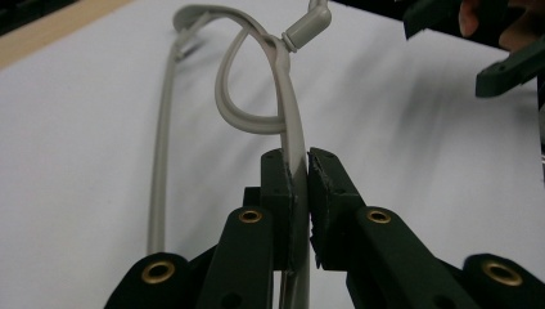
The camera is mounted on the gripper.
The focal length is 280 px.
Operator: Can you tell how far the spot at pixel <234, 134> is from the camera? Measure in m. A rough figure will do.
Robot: Approximately 0.25 metres.
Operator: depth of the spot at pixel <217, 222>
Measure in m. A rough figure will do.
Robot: Approximately 0.20 metres.
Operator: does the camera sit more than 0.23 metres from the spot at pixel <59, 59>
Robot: Yes.
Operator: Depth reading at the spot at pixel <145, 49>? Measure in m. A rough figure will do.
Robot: Approximately 0.32 metres.
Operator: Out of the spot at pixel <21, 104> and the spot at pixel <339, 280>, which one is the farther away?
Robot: The spot at pixel <21, 104>.
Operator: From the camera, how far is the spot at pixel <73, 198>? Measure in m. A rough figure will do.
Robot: Approximately 0.21 metres.
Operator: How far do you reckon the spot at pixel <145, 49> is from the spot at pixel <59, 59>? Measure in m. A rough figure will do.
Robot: Approximately 0.09 metres.
